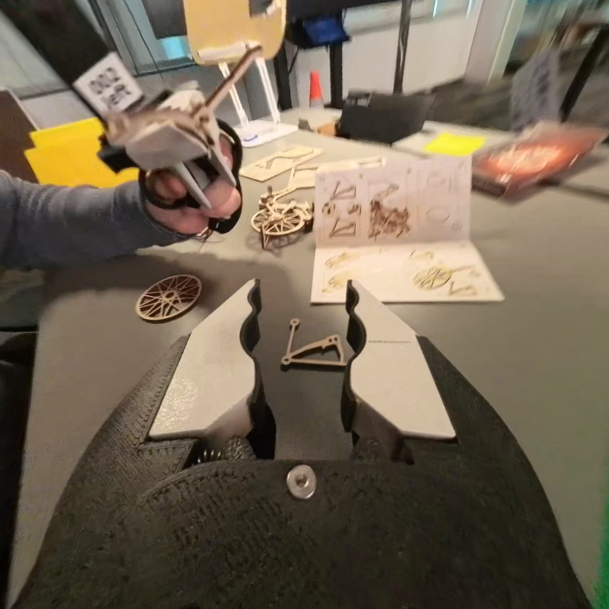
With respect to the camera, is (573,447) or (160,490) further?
(573,447)

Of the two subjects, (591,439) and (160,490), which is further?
(591,439)

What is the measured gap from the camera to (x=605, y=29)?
1477 millimetres

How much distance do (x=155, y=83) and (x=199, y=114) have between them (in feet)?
10.00

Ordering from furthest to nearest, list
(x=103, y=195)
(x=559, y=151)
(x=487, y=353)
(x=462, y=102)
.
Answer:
(x=462, y=102) > (x=559, y=151) > (x=103, y=195) > (x=487, y=353)

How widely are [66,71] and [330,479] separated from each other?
30.1 cm

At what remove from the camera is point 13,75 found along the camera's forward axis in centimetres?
182.5

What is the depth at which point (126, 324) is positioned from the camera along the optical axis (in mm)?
248

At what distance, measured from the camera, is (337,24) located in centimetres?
140.0

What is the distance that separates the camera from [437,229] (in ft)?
0.90

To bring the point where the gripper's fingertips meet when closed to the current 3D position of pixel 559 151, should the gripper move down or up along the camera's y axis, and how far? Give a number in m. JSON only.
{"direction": "up", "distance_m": 0.195}

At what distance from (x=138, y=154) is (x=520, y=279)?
308 millimetres

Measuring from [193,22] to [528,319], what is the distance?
91.4 centimetres

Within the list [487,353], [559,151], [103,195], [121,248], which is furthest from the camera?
[559,151]

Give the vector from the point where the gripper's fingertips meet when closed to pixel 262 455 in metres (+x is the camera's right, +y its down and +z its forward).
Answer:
(-0.025, 0.106, 0.002)

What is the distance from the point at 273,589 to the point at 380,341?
2.68 inches

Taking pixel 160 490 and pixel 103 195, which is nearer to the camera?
pixel 160 490

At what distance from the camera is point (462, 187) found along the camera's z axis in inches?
10.50

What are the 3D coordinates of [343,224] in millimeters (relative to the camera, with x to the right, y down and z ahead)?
(44, -90, 290)

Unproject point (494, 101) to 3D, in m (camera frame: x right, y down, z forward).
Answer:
(2.288, -2.449, 3.080)

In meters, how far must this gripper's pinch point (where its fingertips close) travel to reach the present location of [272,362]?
0.08

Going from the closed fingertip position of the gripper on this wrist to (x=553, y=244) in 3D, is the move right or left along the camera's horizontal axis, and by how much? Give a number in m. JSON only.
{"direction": "right", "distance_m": 0.249}

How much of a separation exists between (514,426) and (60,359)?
1.146 ft

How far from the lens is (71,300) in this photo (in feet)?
0.93

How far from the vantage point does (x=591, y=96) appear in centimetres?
274.3

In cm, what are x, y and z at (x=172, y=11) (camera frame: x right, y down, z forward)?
(-57.2, -126.9, 110.7)

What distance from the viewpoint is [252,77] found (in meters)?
2.52
